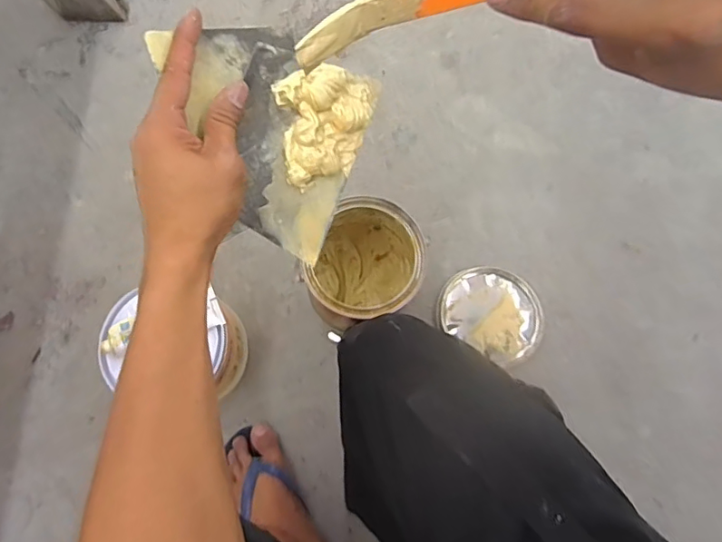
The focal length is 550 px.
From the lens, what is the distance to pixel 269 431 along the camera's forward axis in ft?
2.577

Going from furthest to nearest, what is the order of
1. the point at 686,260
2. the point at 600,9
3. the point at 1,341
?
1. the point at 686,260
2. the point at 1,341
3. the point at 600,9

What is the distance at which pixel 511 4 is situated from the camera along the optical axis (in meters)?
0.246

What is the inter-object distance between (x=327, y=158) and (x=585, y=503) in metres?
0.355

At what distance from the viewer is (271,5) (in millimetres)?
965

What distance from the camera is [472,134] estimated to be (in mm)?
925

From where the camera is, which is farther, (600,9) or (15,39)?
(15,39)

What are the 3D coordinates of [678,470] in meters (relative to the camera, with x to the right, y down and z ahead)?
(0.424, 0.264, 0.816)

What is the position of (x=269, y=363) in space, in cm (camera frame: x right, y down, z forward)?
(-14.2, 13.8, 84.1)

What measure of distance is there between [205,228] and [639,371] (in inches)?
28.84

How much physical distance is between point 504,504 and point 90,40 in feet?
3.249

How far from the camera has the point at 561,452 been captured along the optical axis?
1.706 ft

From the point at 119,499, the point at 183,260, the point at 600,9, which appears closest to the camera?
the point at 600,9

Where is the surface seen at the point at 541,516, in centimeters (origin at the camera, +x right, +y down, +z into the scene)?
(14.3, 19.5, 48.1)

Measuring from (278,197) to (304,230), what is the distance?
0.031 m

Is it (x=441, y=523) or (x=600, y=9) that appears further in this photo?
(x=441, y=523)

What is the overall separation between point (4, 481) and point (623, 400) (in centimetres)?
89.6

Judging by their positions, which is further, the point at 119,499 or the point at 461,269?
the point at 461,269

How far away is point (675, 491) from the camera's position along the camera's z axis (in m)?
0.807

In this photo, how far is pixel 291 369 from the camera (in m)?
0.842

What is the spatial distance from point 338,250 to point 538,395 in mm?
371

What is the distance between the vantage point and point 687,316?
0.872 meters

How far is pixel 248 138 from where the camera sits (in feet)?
1.201
